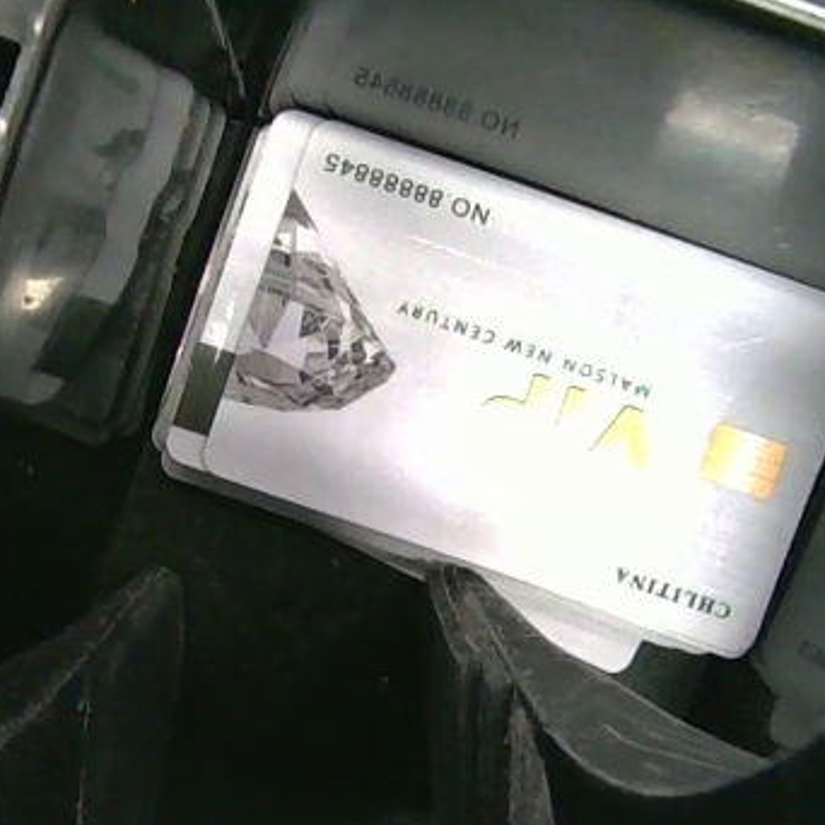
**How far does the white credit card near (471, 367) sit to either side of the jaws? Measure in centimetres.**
2.5 centimetres to the right.

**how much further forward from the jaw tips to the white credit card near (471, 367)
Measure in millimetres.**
16 millimetres.

